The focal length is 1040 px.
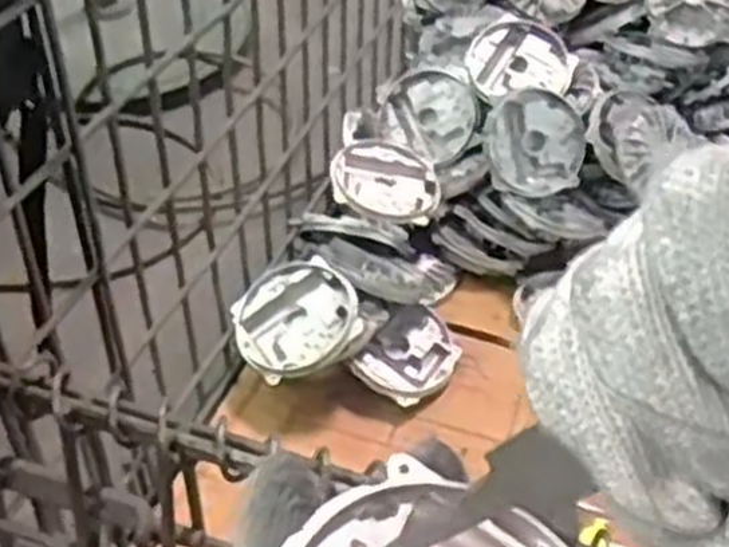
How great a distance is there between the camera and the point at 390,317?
967mm

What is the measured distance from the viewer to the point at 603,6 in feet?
3.977

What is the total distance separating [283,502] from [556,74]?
2.936 ft

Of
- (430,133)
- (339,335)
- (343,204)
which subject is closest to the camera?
(339,335)

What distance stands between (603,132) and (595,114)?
2.8 centimetres

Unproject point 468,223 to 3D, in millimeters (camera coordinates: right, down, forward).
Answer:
(108, -52, 1073)

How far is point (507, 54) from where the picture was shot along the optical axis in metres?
1.114

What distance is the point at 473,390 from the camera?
960 millimetres

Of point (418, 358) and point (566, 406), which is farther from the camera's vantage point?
point (418, 358)

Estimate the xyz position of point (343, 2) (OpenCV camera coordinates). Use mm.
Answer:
(-22, -285, 1095)

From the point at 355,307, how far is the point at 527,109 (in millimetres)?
296

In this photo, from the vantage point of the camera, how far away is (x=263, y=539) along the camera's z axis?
0.280 metres

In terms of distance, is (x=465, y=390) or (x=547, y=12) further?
(x=547, y=12)

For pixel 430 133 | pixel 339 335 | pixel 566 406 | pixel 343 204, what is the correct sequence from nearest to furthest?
pixel 566 406 → pixel 339 335 → pixel 343 204 → pixel 430 133

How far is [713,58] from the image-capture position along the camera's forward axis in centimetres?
116.0

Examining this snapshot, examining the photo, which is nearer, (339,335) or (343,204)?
(339,335)

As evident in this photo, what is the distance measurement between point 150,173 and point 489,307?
1.032 meters

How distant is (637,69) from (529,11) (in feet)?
0.527

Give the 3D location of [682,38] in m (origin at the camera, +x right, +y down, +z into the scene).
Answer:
(0.361, -0.267, 1.156)

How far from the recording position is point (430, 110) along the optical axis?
1.143 meters

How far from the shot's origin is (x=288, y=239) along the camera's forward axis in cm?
107.4

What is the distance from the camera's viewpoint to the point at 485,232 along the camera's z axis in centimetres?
106.0

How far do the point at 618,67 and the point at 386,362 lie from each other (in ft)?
1.421
